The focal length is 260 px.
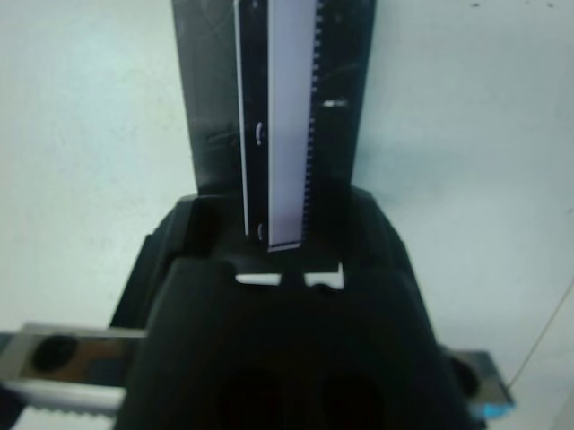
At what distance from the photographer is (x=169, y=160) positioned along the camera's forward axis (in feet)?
0.432

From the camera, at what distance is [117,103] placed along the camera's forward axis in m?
0.122

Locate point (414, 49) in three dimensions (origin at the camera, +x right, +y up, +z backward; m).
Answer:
(0.056, 0.066, -0.104)

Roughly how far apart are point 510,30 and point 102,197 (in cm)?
20.2

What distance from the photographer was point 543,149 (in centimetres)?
12.3

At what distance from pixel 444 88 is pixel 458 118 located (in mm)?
15

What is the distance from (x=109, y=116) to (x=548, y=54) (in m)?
0.199

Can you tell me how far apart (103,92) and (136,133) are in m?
0.022

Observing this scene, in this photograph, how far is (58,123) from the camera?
124 millimetres

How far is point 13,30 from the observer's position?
0.356 feet

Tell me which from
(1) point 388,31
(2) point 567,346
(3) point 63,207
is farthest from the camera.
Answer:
(2) point 567,346

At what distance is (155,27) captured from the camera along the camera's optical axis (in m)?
0.111

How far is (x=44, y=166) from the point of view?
0.131 meters

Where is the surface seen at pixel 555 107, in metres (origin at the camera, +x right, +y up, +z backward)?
(0.130, 0.050, -0.116)

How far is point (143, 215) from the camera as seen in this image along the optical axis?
0.142 meters

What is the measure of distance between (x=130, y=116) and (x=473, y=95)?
15.4 cm

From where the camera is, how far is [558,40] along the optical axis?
0.106 m

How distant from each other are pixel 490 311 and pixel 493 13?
15.5 cm

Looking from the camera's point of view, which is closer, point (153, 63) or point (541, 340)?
point (153, 63)

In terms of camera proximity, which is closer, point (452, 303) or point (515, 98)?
point (515, 98)

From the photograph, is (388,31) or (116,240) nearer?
(388,31)

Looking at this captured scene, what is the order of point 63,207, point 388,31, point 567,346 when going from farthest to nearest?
1. point 567,346
2. point 63,207
3. point 388,31

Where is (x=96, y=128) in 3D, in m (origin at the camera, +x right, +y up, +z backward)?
(-0.085, 0.042, -0.125)
